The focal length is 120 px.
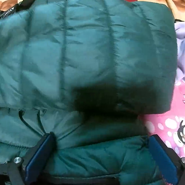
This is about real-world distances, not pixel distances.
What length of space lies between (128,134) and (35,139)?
0.09 metres

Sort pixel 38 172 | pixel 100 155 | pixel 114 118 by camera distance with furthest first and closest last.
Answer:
pixel 114 118
pixel 100 155
pixel 38 172

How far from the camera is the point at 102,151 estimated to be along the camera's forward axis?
0.09m

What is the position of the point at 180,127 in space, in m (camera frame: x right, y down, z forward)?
(0.124, 0.046, 0.126)

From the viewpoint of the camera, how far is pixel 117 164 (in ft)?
0.27

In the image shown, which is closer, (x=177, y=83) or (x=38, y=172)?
(x=38, y=172)

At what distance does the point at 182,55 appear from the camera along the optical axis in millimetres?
175

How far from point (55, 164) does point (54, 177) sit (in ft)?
0.04

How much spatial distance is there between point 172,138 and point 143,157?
2.55 inches

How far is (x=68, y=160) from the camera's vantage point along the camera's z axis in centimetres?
8.6

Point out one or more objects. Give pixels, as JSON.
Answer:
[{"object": "dark green quilted puffer jacket", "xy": [79, 44]}]

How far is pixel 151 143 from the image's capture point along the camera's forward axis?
3.46 inches

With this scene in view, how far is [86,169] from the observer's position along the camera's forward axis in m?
0.08

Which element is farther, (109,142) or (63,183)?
(109,142)

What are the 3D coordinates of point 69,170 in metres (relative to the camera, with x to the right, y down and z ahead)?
(-0.020, 0.063, 0.079)

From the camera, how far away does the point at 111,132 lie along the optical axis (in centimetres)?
10.1

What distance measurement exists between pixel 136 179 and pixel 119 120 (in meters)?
0.06

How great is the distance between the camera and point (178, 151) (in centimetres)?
10.2
